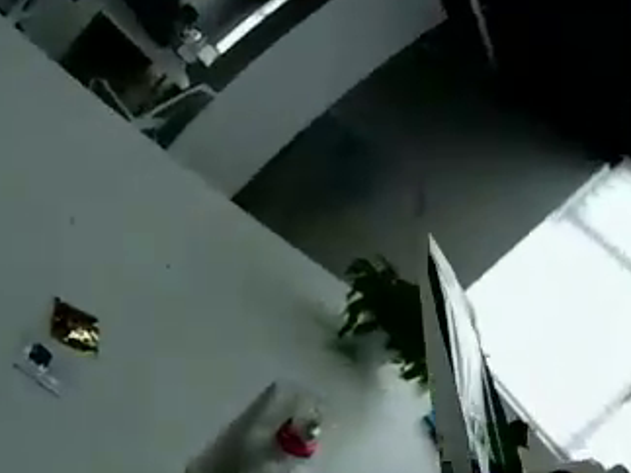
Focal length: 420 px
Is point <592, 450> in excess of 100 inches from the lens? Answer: no
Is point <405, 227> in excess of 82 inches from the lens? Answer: yes
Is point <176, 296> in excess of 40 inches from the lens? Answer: no
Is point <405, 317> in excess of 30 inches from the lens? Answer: yes
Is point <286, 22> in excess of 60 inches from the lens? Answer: yes
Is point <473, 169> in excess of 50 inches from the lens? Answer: yes
